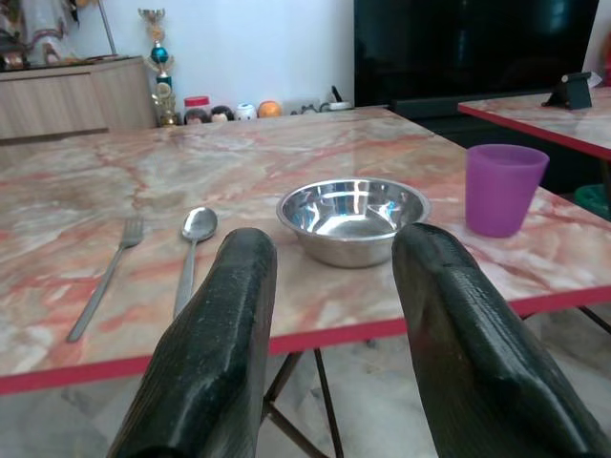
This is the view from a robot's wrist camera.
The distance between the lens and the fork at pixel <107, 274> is 0.381 m.
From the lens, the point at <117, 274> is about 0.384 m away.
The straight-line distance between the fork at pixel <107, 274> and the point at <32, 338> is 0.088 m.
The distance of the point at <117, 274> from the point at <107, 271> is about 0.011 m.
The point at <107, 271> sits 0.384 m from the camera.
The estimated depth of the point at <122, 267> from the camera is 0.394 m.
